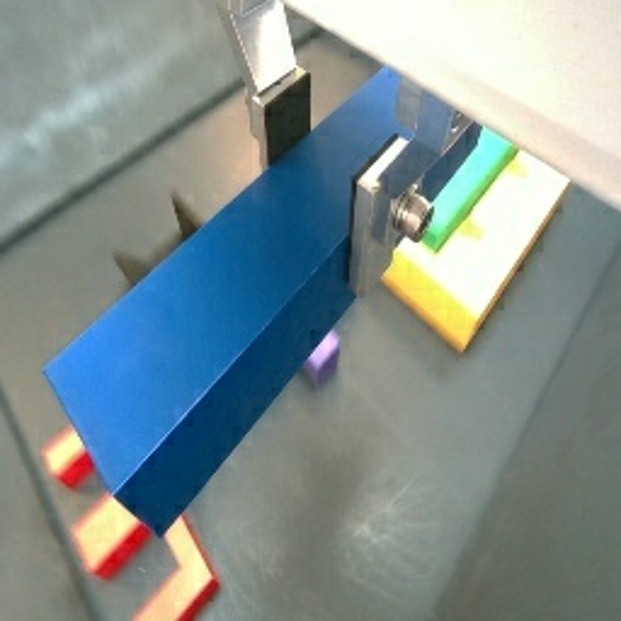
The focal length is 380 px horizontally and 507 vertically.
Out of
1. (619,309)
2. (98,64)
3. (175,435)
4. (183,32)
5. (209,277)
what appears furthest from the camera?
(183,32)

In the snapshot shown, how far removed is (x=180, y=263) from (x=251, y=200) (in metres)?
0.030

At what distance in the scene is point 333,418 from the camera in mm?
359

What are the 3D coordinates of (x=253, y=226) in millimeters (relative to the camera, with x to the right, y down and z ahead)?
(-17, -21, 126)

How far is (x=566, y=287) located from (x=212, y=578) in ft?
1.396

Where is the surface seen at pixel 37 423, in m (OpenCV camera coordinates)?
(-0.257, 0.082, 0.363)

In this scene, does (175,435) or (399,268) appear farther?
(399,268)

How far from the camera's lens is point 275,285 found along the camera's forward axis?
11.3 centimetres

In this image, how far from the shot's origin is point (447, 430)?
0.352m

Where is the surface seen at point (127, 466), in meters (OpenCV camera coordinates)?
(-0.042, 0.028, 0.089)

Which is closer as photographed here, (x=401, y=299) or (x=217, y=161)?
(x=401, y=299)

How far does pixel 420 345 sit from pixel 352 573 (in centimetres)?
18.0

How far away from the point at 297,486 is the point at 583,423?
243mm

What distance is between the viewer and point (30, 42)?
1.510 feet

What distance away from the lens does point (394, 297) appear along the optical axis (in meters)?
0.421

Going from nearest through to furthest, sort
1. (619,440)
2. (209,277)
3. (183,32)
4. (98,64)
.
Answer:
(209,277) < (619,440) < (98,64) < (183,32)

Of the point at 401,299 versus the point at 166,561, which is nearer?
the point at 166,561

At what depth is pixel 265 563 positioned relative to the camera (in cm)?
30.5

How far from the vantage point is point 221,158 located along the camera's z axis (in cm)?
53.5

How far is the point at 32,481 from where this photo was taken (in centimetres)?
33.4

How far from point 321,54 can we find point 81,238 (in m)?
0.450

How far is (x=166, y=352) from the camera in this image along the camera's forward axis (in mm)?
104

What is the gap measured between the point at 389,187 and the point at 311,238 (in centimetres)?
2.7
